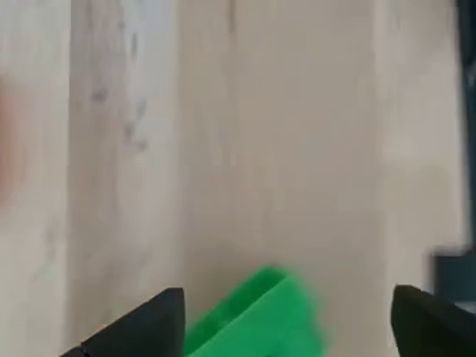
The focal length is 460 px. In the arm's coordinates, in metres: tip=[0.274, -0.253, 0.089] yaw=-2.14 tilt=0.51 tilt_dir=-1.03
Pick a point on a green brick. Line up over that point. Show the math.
Green brick: at (247, 347)
Spot straight below the gripper: (216, 288)
Gap right in the image ≈ 0.006 m
Gap up in the image ≈ -0.020 m
Image right, in the arm's axes = (cos(yaw), sin(yaw)) = (cos(-2.14), sin(-2.14)) = (-0.539, -0.842)
Image up, in the arm's axes = (-sin(yaw), cos(yaw)) = (0.842, -0.539)
Move = gap right × image right + gap up × image up = 0.006 × (-0.539, -0.842) + (-0.020) × (0.842, -0.539) = (-0.020, 0.006) m
Goal = tip + move = (0.274, -0.253) + (-0.020, 0.006) = (0.254, -0.247) m
Distance to move = √((-0.020)² + 0.006²) = 0.021 m
Lined up to begin with (within 0.02 m)? 0.021 ≥ 0.02, so no
